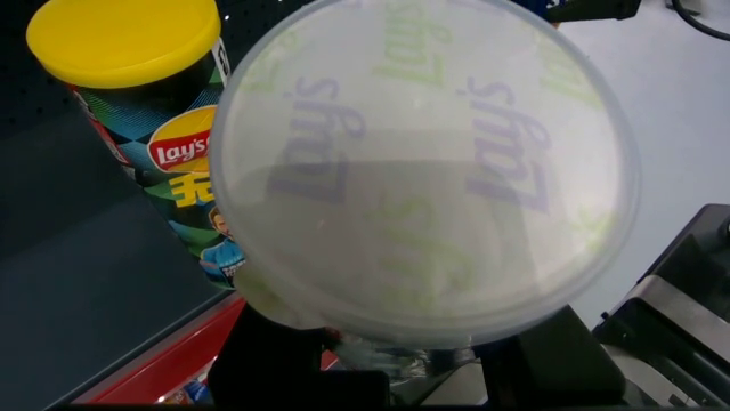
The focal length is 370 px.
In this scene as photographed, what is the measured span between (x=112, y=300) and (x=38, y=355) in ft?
0.184

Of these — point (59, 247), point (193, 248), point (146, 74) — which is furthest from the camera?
point (59, 247)

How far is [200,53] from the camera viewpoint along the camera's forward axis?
0.482 ft

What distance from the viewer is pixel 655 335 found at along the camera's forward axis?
0.462 metres

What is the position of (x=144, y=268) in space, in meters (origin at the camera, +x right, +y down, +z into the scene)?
(-0.182, 0.049, 0.312)

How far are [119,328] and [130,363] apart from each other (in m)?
0.031

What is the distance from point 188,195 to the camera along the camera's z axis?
0.653 feet

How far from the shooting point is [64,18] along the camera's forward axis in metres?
0.139

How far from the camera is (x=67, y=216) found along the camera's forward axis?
33.9 cm

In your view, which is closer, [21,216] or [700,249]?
[21,216]

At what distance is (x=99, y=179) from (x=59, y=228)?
0.188ft

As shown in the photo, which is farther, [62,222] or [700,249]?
[700,249]

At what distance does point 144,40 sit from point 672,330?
23.89 inches

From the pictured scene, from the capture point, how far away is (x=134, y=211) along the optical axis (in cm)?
34.4

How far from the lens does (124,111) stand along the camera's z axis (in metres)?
0.149

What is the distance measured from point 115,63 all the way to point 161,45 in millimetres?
17

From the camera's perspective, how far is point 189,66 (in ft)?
0.480

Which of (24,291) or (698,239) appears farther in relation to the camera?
(698,239)

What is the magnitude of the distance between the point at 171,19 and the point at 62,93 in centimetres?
33.8

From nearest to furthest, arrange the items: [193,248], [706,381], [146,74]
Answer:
[146,74] < [193,248] < [706,381]

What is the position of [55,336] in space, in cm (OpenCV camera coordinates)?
(-23.0, 9.4, 27.9)

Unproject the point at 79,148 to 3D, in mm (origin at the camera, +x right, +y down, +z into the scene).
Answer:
(-290, -64, 382)

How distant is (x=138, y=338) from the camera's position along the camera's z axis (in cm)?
27.9
